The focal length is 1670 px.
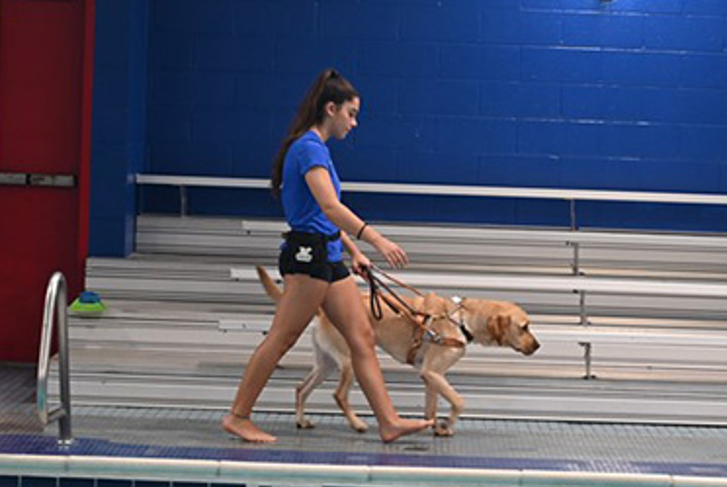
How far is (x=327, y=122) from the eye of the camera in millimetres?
7317

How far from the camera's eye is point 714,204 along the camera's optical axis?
33.0 feet

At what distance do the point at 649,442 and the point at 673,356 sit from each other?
4.10 ft

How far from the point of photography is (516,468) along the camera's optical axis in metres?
7.09

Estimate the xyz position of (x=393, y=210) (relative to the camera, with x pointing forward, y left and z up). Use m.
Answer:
(10.24, -0.19, 0.20)

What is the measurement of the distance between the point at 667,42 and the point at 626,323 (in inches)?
76.1

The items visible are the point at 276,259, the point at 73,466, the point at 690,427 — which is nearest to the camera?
the point at 73,466

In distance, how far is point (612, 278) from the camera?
9.28 metres

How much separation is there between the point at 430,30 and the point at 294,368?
251 cm

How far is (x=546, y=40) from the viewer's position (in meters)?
10.1

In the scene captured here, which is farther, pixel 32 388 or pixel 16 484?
pixel 32 388

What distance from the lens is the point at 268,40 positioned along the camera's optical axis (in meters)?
10.2

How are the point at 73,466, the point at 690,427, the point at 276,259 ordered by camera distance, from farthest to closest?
the point at 276,259
the point at 690,427
the point at 73,466

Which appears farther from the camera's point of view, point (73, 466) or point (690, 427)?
point (690, 427)

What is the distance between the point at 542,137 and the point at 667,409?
229 centimetres

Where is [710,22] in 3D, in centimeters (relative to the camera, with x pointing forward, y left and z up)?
(1007, -212, 135)

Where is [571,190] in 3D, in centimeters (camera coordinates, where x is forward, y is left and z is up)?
(1000, -126, 32)

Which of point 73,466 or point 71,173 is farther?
point 71,173

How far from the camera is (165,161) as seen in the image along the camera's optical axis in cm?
1025

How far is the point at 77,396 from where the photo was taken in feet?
28.2

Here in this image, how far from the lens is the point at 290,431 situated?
800 cm

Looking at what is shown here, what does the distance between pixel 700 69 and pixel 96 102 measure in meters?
3.62

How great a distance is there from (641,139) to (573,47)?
2.30 ft
